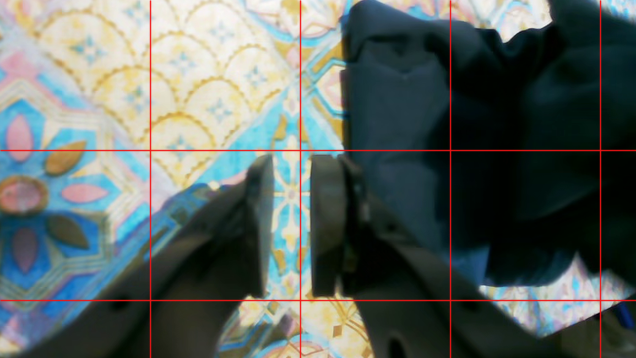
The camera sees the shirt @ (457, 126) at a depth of 0.271 metres.
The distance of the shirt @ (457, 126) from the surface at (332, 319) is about 0.177 metres.
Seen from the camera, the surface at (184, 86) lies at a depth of 0.165 metres.
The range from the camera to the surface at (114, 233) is 0.147 metres.
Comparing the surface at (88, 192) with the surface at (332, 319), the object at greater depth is the surface at (332, 319).
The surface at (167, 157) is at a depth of 0.160 metres.
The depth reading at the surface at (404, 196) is 0.232 metres.
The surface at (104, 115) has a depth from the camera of 0.147 metres.
